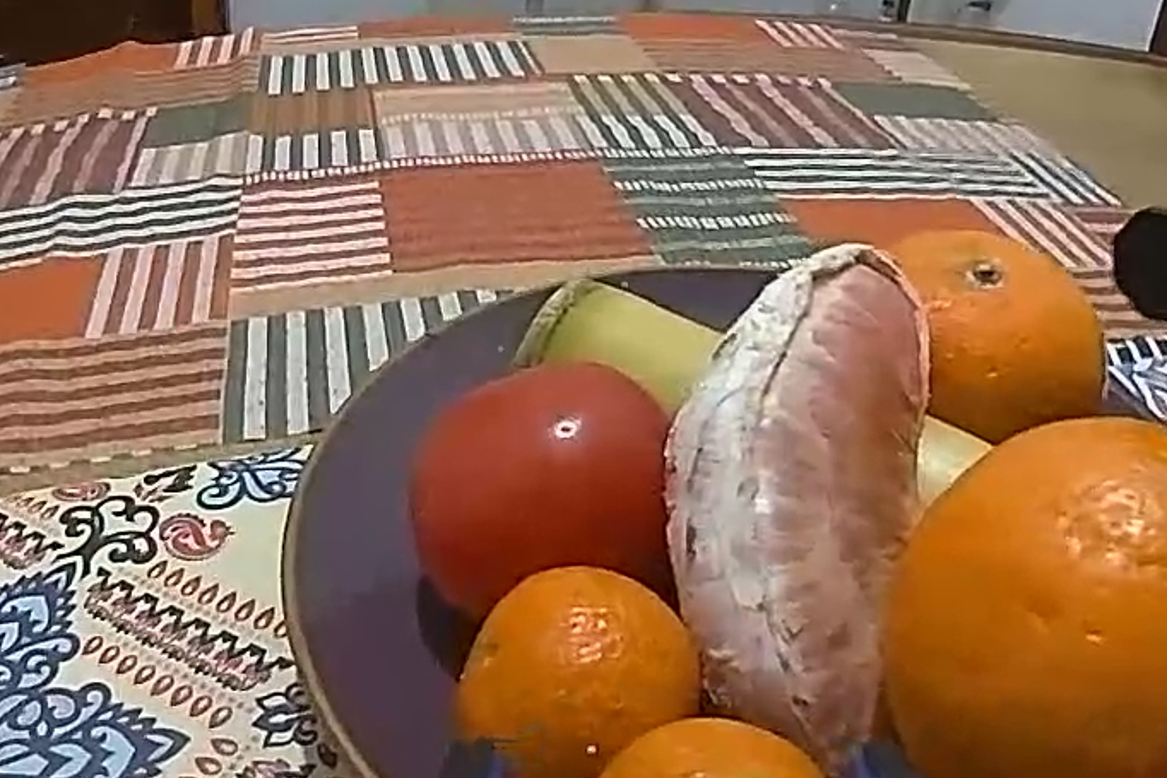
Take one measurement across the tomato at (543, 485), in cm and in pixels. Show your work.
Real size: about 4.2 cm
Edge pixels: (409, 501), (662, 472)
Size in pixels = sqrt((662 - 409)^2 + (501 - 472)^2) = 255 px
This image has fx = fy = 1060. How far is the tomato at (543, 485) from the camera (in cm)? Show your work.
Depth = focal length * real size / size in pixels = 1060 * 4.2 / 255 = 17.5 cm
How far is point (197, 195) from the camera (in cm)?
73.2
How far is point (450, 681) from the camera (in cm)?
17.5
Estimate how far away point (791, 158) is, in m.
0.881
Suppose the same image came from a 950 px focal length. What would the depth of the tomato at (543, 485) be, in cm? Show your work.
Depth = focal length * real size / size in pixels = 950 * 4.2 / 255 = 15.6 cm
